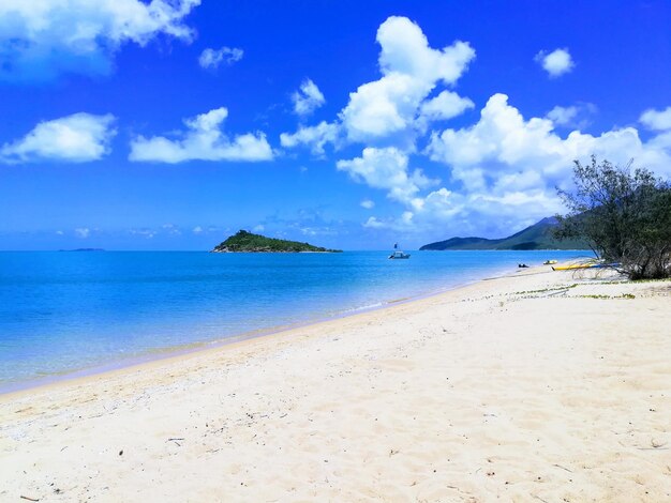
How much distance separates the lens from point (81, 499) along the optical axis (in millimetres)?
5164

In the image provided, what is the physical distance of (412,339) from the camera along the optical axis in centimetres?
1255

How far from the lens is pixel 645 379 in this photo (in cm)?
710

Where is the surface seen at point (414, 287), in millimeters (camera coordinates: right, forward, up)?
(7661, 41625, -3492)

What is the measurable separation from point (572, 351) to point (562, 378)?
6.23 feet

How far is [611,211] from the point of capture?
88.2 ft

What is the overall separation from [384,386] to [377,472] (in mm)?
3116

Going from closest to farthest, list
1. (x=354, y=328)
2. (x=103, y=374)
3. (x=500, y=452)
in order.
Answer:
1. (x=500, y=452)
2. (x=103, y=374)
3. (x=354, y=328)

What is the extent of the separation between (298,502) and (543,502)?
8.21 ft

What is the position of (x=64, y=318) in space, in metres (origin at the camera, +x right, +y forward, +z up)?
(-16.37, 25.89, -4.05)

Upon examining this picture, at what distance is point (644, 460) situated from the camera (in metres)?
4.64

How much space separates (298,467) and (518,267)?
79.0 metres

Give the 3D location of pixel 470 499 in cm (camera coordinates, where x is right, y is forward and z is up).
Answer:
(138, 439, -254)

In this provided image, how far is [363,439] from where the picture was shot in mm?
6020

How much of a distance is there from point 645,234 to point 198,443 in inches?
949

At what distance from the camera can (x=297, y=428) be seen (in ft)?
21.7

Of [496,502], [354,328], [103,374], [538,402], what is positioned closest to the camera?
[496,502]

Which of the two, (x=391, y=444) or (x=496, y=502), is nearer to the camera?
(x=496, y=502)

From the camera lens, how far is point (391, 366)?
31.6 feet

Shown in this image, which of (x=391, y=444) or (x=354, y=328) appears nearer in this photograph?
(x=391, y=444)

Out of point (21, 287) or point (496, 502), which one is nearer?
point (496, 502)

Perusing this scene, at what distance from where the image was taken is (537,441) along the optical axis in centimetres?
544

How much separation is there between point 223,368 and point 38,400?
15.3ft
